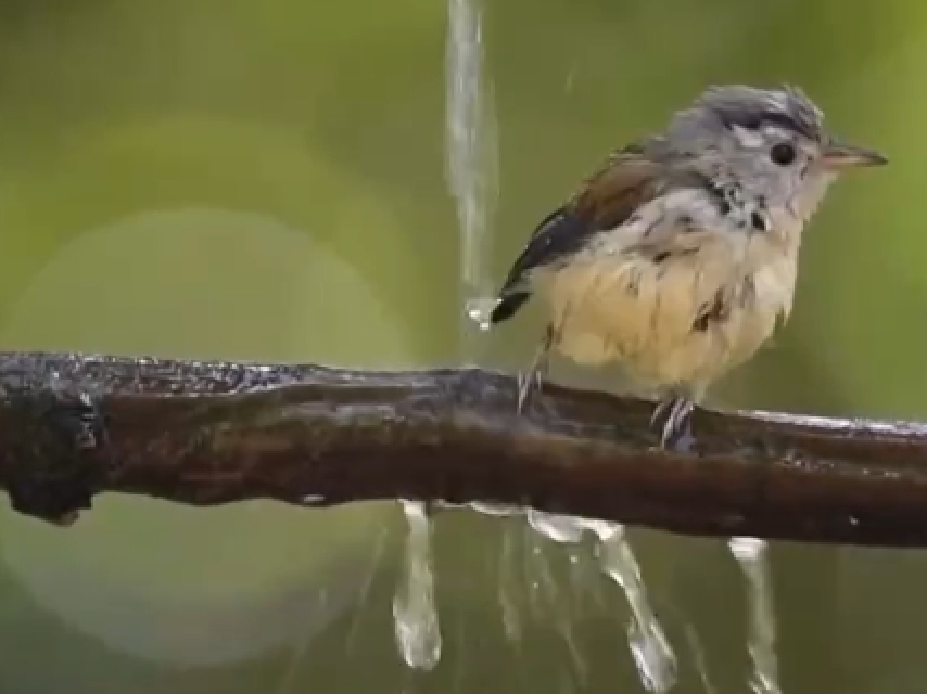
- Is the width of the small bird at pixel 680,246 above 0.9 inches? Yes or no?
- Yes
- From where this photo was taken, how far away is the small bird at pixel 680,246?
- ~38.3 centimeters
